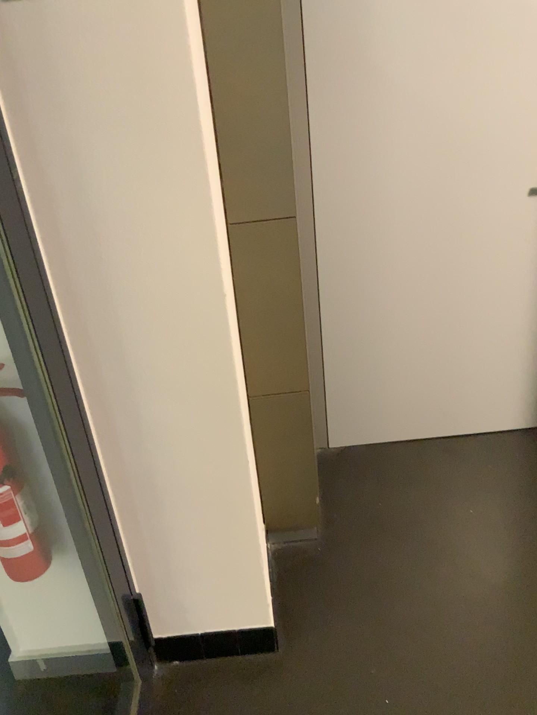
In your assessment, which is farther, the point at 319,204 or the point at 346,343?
the point at 346,343

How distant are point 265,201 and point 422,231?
78cm

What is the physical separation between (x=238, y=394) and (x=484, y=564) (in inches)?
40.7

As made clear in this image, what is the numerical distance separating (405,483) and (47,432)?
1369 mm

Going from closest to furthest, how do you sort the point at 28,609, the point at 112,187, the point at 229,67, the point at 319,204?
the point at 112,187 → the point at 229,67 → the point at 28,609 → the point at 319,204

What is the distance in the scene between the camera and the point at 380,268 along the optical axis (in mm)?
2090

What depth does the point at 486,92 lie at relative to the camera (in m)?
1.84

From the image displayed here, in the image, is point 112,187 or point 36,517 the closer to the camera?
point 112,187

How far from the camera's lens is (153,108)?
102 centimetres

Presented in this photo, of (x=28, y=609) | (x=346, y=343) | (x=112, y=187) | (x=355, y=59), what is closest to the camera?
(x=112, y=187)

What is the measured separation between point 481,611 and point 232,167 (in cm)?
137

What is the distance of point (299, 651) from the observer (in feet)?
5.31

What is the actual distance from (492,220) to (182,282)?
1.30m

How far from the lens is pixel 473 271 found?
82.9 inches

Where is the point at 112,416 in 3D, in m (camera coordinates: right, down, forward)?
(-0.34, 0.14, 1.29)

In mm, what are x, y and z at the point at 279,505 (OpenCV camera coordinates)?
(40, 499, 1912)

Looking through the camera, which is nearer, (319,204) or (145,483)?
(145,483)

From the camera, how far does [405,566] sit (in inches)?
71.9

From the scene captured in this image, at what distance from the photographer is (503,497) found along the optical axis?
2047mm

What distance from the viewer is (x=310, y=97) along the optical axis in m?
1.83

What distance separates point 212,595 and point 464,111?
5.26 feet

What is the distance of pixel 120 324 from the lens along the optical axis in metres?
1.20

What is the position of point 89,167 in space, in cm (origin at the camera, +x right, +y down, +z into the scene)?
(-31, -32, 106)
